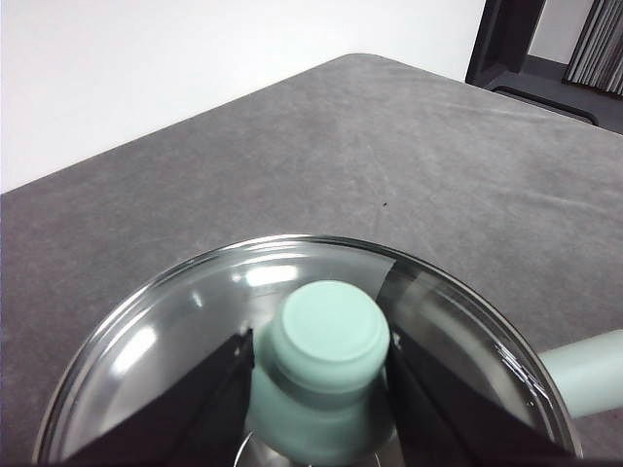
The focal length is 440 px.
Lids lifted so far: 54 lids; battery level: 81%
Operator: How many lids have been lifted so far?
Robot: So far, 54 lids have been lifted.
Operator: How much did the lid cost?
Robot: Can't tell from the photo.
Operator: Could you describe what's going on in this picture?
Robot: A round, shiny lid with a pale green knob is seen up close, with dark gripper fingers on either side of the knob. Behind it is a wide dark grey surface with a curved edge, and a pale green rounded piece pokes in from the right.
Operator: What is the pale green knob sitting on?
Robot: The knob is on top of a round, shiny glass lid.
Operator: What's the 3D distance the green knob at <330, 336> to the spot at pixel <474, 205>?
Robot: They're about 40.0 cm apart.
